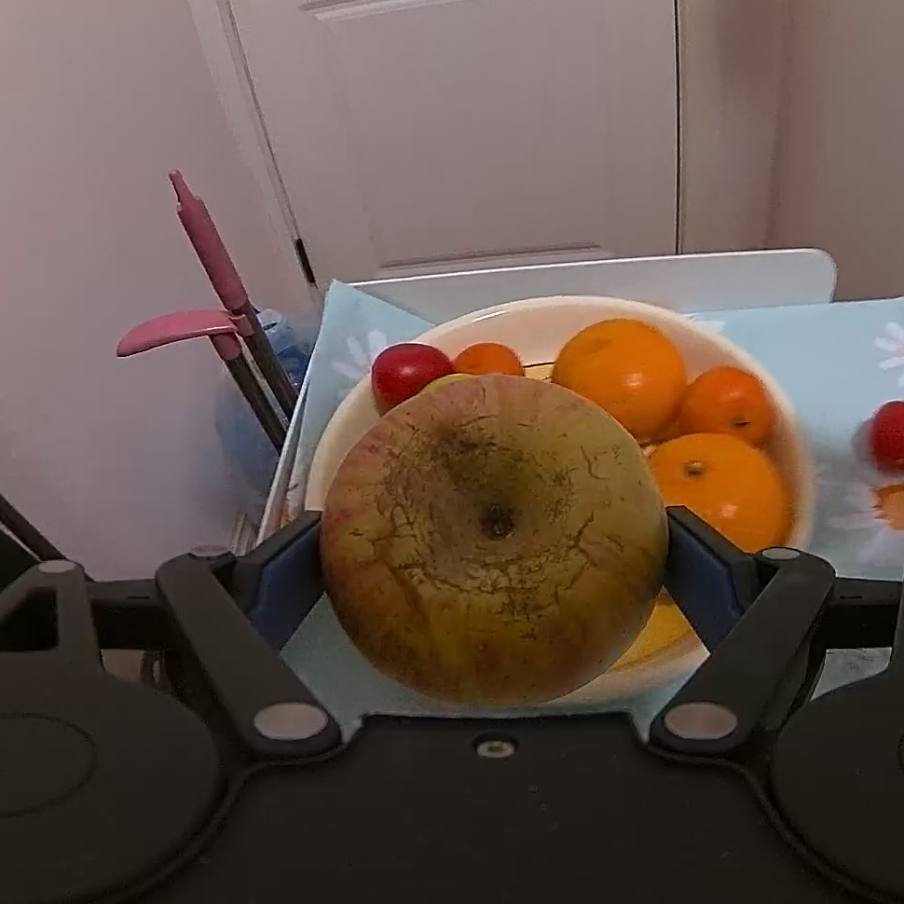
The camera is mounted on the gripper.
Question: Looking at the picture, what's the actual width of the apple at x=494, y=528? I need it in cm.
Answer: Looks like 6.6 centimetres.

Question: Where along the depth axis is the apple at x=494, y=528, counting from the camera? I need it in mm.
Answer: Depth: 127 millimetres.

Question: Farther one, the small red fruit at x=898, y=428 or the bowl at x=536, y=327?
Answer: My answer is the bowl.

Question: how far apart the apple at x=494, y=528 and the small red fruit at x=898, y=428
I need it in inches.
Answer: 9.1 inches or so.

